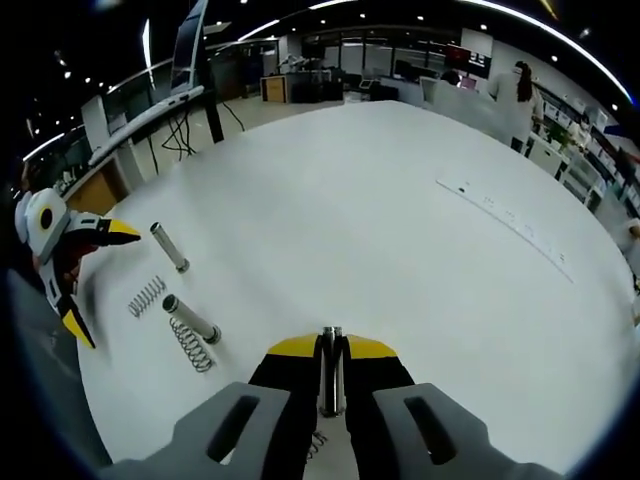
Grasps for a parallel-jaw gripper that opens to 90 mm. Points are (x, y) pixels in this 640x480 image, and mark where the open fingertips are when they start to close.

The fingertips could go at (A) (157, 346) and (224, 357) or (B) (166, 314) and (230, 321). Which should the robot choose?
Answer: B

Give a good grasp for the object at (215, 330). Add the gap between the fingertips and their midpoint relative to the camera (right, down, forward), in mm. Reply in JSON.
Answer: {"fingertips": [[181, 341], [206, 303]], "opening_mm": 35, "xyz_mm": [-94, 54, 119]}

